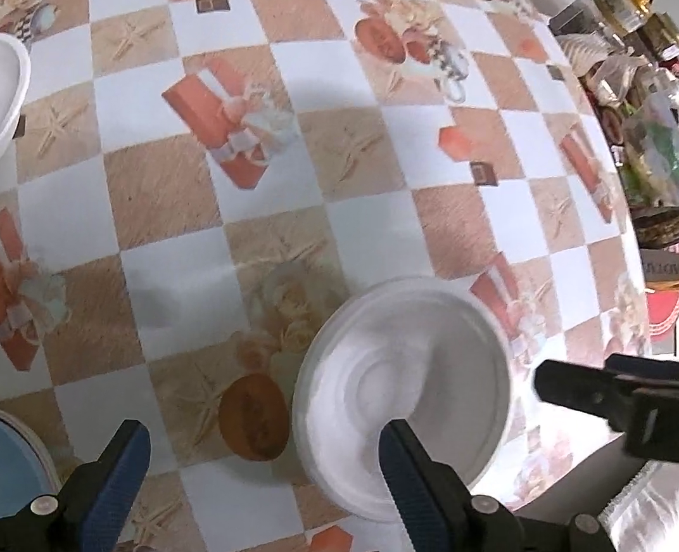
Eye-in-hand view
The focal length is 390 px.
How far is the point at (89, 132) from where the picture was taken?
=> Estimated at 8.1 inches.
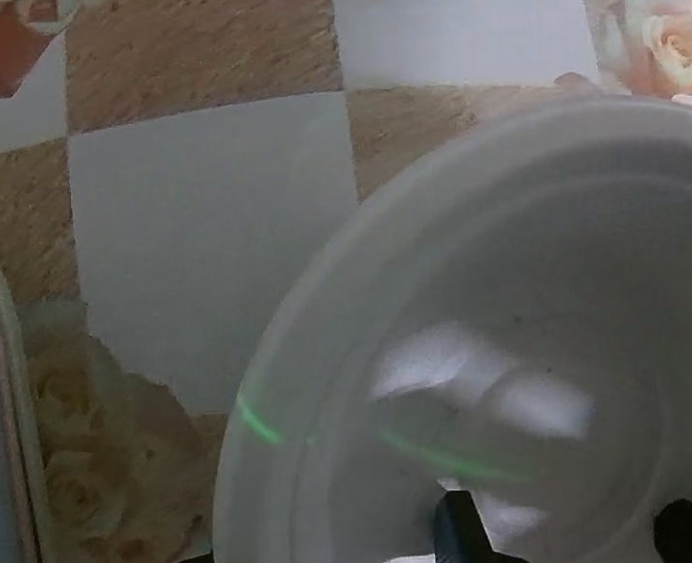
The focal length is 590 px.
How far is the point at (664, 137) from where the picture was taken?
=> Estimated at 2.9 inches.
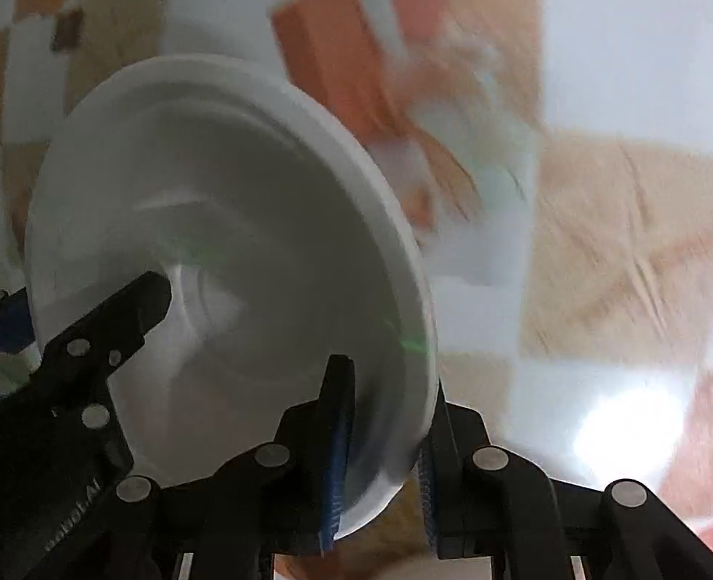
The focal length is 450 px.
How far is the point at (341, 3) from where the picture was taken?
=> Estimated at 4.6 inches.
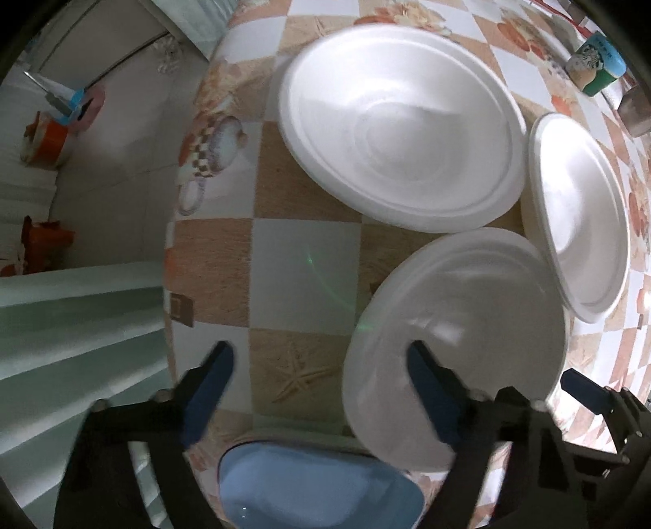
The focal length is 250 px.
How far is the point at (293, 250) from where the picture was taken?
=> Estimated at 5.8 inches.
